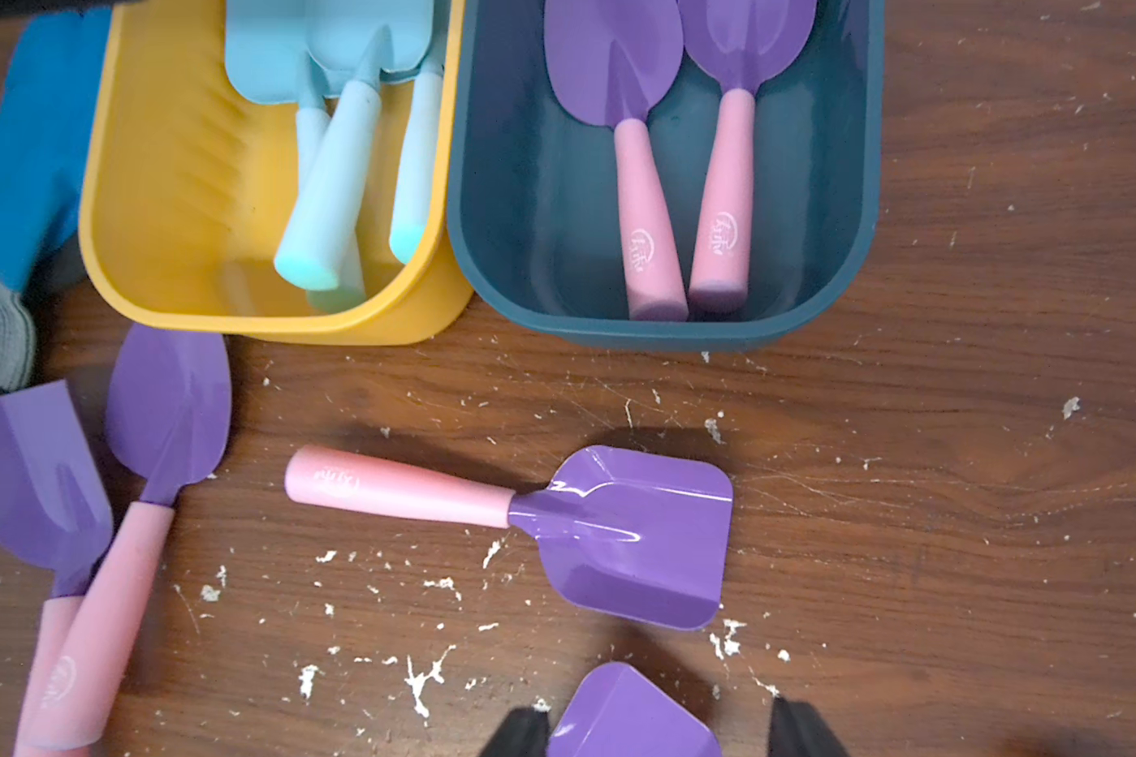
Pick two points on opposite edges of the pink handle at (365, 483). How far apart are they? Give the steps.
Actual size ≈ 10.3 cm
Edges: (287, 471), (508, 507)
Size in pixels = sqrt((508 - 287)^2 + (507 - 471)^2) = 224 px
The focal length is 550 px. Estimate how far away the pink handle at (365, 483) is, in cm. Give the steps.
Distance from the camera = focal length * actual size / size in pixels = 550 * 10.3 / 224 = 25.3 cm
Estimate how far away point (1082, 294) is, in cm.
26.0
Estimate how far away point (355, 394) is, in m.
0.291
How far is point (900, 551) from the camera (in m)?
0.253
